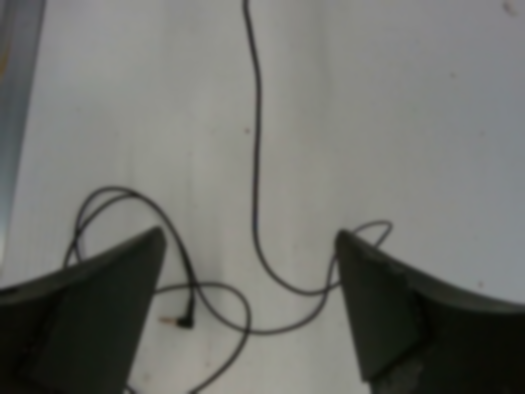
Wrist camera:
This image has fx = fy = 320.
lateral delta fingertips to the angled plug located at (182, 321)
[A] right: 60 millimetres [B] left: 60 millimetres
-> [B] left: 60 millimetres
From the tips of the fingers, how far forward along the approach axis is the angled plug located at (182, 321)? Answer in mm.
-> 8 millimetres.
